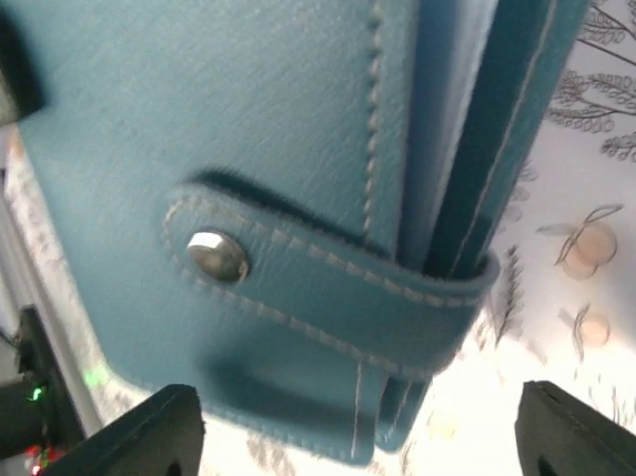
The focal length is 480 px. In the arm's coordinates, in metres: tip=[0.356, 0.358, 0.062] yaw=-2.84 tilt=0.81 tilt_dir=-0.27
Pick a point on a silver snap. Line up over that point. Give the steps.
Silver snap: pixel (216, 253)
Where the gripper would land: (364, 407)
Gap right in the image ≈ 0.001 m
Gap up in the image ≈ 0.033 m
Image right, in the arm's axes = (cos(yaw), sin(yaw)) = (cos(-2.84), sin(-2.84)) = (-0.955, -0.297)
Image up, in the arm's axes = (-sin(yaw), cos(yaw)) = (0.297, -0.955)
Move = gap right × image right + gap up × image up = 0.001 × (-0.955, -0.297) + 0.033 × (0.297, -0.955) = (0.009, -0.032) m
New position = tip + move = (0.356, 0.358) + (0.009, -0.032) = (0.365, 0.326) m
Length of the move = √(0.009² + (-0.032)²) = 0.033 m
Already lined up (within 0.02 m)? 0.033 ≥ 0.02, so no
